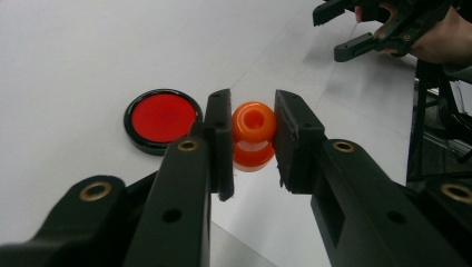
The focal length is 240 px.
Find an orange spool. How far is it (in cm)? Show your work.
Pixel: (254, 120)
Opposite edges: (253, 101), (253, 170)
Size in the image = 170 − 101 = 69 px
Actual size ≈ 3.3 cm
Depth = focal length × actual size ÷ size in the image = 240 × 3.3 ÷ 69 = 11.5 cm
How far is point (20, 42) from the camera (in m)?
0.255
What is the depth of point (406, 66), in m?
0.359
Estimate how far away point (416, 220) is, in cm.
5.1
